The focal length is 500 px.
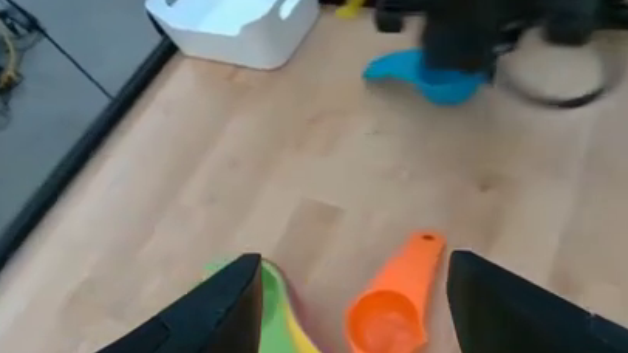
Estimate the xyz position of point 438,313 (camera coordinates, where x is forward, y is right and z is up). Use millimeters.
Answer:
(399, 100, -110)

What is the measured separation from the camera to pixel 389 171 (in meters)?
0.494

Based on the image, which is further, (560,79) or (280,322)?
(560,79)

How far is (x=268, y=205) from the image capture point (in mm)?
511

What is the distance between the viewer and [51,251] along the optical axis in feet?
1.840

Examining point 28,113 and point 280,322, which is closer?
point 280,322

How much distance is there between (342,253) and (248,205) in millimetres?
121

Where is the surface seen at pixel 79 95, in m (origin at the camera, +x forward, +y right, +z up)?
(2.232, -1.041, 0.359)

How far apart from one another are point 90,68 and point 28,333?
2071 millimetres

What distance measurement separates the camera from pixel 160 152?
0.604 m

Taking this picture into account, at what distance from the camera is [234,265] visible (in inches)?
3.88

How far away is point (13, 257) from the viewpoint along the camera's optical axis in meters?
0.571

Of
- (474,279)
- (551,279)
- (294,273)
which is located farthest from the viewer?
(294,273)

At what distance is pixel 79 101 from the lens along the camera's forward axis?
220.9cm

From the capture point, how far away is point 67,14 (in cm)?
267.4

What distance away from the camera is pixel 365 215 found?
472 mm

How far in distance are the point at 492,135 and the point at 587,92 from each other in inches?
3.92

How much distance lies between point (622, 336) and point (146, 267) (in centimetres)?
49.7

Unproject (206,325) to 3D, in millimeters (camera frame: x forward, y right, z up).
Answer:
(71, -15, -21)

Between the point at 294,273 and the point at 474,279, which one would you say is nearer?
the point at 474,279

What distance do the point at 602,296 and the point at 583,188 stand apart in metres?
0.097

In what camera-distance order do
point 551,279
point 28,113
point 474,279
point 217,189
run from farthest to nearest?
point 28,113 > point 217,189 > point 551,279 > point 474,279

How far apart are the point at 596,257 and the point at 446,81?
214mm
